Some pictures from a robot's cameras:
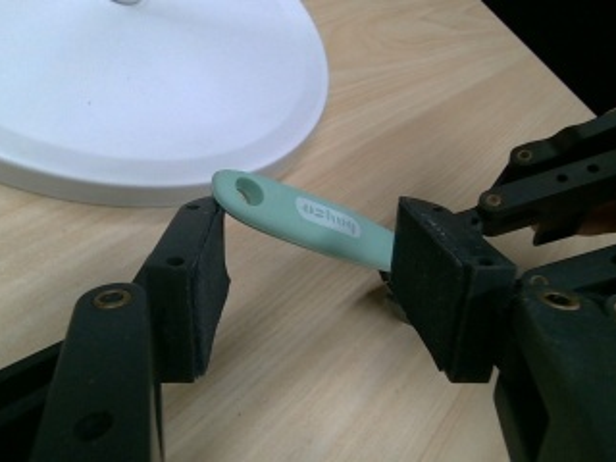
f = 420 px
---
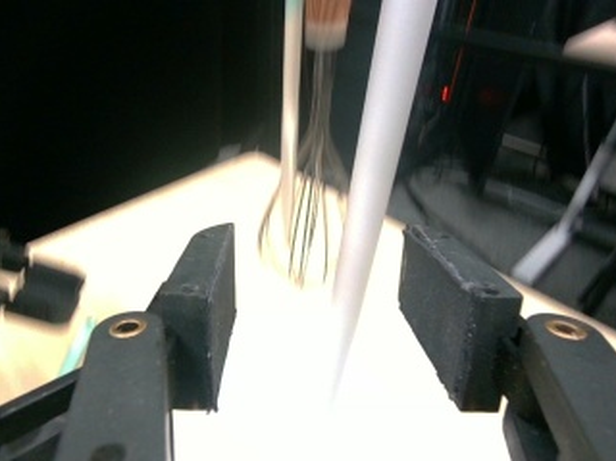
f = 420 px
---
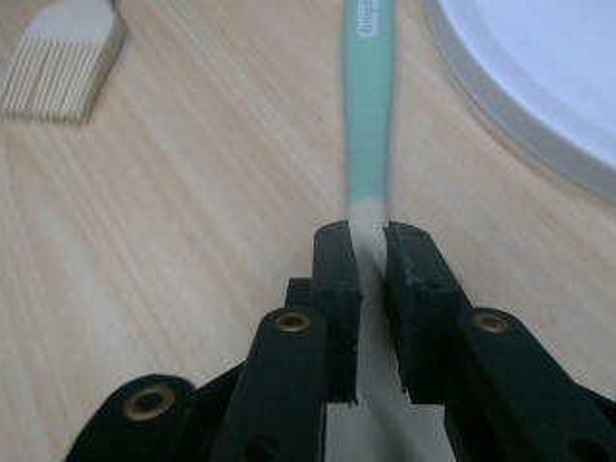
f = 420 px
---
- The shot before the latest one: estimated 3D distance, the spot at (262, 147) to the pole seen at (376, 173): 160.0 centimetres
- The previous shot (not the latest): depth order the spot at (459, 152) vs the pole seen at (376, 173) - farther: The spot at (459, 152)
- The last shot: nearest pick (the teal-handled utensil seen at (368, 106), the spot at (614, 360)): The spot at (614, 360)
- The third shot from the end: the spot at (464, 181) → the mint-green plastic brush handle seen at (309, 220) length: 18.1 centimetres
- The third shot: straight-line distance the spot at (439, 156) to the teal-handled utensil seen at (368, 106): 2.8 centimetres
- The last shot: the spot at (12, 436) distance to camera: 10.9 centimetres
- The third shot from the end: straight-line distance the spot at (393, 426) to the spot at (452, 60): 28.3 centimetres
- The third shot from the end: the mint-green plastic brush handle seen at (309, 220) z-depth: 9.9 centimetres
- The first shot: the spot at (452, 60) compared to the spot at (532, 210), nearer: The spot at (532, 210)
